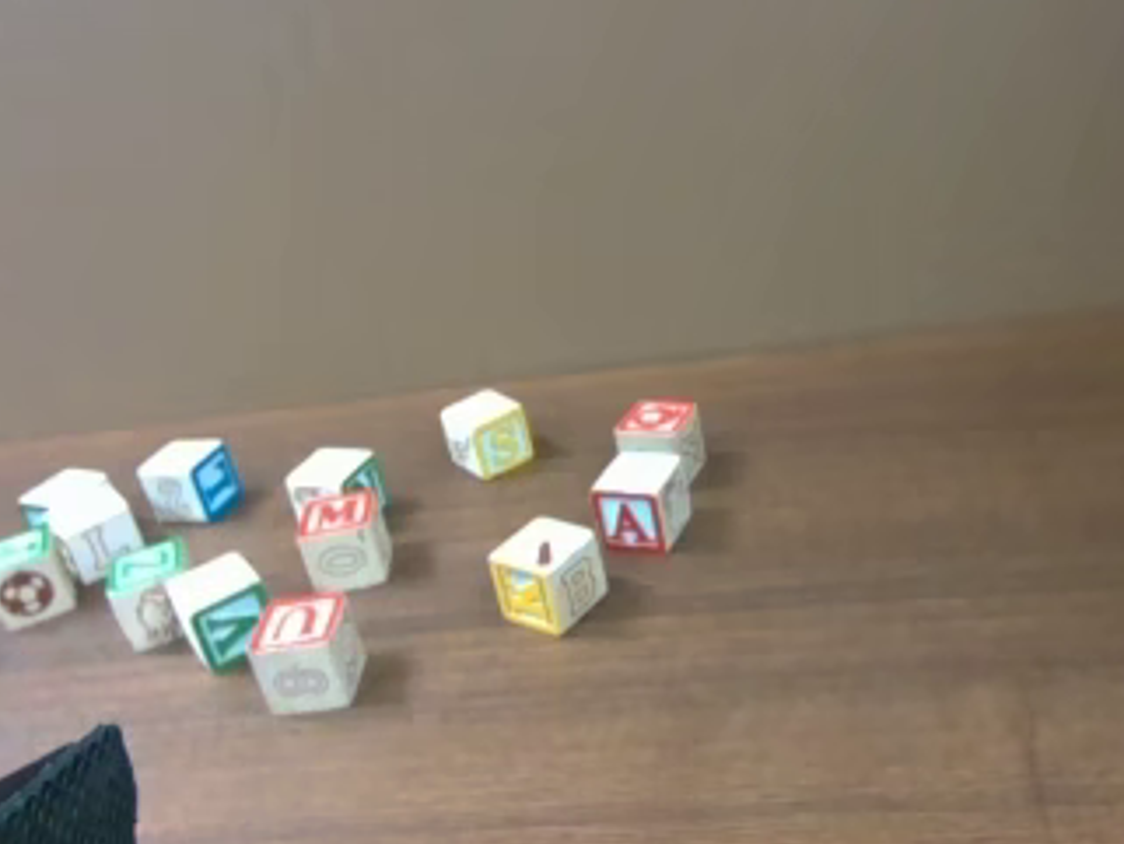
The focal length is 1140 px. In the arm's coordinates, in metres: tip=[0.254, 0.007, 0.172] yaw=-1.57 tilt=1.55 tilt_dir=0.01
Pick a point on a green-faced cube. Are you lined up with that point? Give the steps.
Green-faced cube: pixel (215, 593)
Spot straight below the gripper: below the image
Error right in the image ≈ -0.206 m
Error up in the image ≈ 0.282 m
Image right, in the arm's axes = (cos(yaw), sin(yaw)) = (cos(-1.57), sin(-1.57)) = (0.001, -1.000)
Image up, in the arm's axes = (-sin(yaw), cos(yaw)) = (1.000, 0.001)
Move = error right · image right + error up · image up = -0.206 · (0.001, -1.000) + 0.282 · (1.000, 0.001) = (0.282, 0.206) m
Target = tip + move = (0.254, 0.007) + (0.282, 0.206) = (0.536, 0.213) m
Distance to move = √(0.282² + 0.206²) = 0.349 m
Lined up (within 0.02 m)? 0.349 ≥ 0.02, so no
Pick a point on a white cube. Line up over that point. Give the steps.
White cube: pixel (337, 527)
Spot straight below the gripper: below the image
Error right in the image ≈ -0.169 m
Error up in the image ≈ 0.323 m
Image right, in the arm's axes = (cos(yaw), sin(yaw)) = (cos(-1.57), sin(-1.57)) = (0.001, -1.000)
Image up, in the arm's axes = (-sin(yaw), cos(yaw)) = (1.000, 0.001)
Move = error right · image right + error up · image up = -0.169 · (0.001, -1.000) + 0.323 · (1.000, 0.001) = (0.323, 0.169) m
Target = tip + move = (0.254, 0.007) + (0.323, 0.169) = (0.577, 0.176) m
Distance to move = √(0.323² + 0.169²) = 0.365 m
Lined up before moving (within 0.02 m)? 0.365 ≥ 0.02, so no
